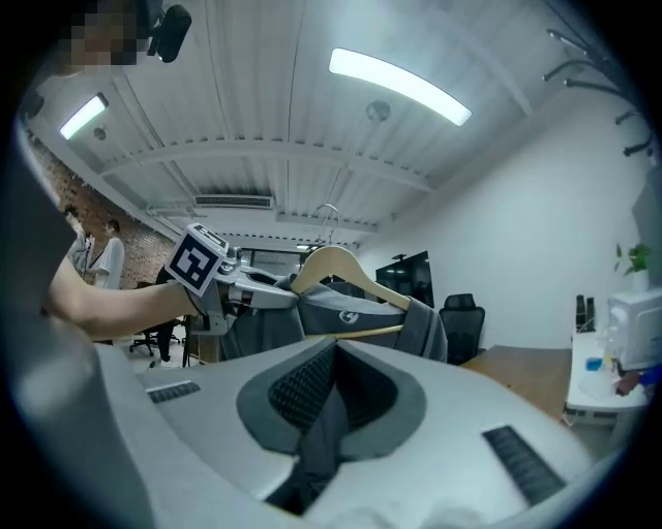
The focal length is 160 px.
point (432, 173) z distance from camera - 180 cm
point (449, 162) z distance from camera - 154 cm
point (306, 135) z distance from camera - 141 cm
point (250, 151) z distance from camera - 136 cm
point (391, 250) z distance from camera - 293 cm
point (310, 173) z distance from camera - 200 cm
